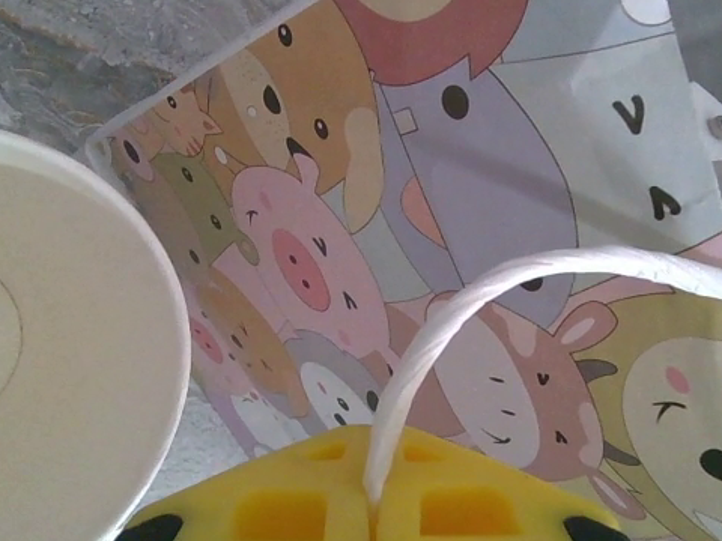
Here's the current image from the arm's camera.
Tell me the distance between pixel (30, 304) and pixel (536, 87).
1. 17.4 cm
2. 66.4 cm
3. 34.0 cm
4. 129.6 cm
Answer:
1
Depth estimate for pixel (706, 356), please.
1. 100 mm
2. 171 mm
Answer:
1
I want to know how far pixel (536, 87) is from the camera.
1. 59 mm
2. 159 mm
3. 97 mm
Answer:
3
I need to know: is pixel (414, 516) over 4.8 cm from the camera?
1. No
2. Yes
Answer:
2
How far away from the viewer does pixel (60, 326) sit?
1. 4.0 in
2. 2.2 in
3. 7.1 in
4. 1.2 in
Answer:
3
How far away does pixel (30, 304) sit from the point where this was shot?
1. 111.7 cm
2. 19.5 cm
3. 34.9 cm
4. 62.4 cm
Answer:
2
